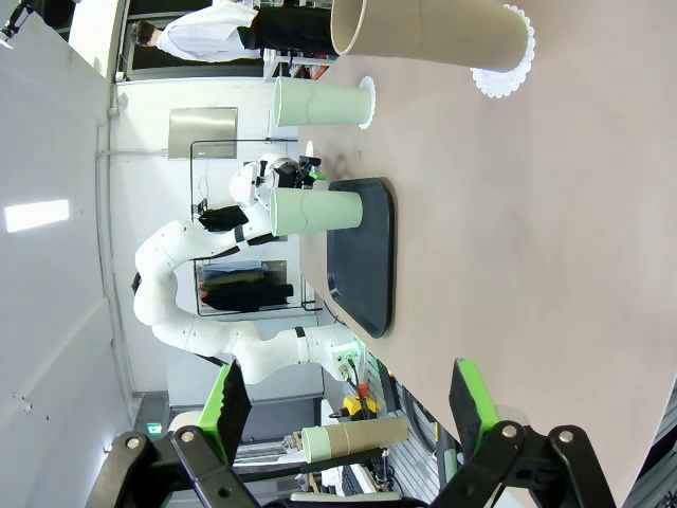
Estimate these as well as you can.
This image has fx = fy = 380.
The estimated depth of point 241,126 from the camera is 13.7 ft.
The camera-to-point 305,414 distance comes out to 17.6 ft.
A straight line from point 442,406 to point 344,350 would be 2.2 ft long.
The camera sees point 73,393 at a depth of 8.6 ft.
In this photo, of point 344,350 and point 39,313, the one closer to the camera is point 344,350.
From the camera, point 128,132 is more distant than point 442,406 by 11.0 ft.
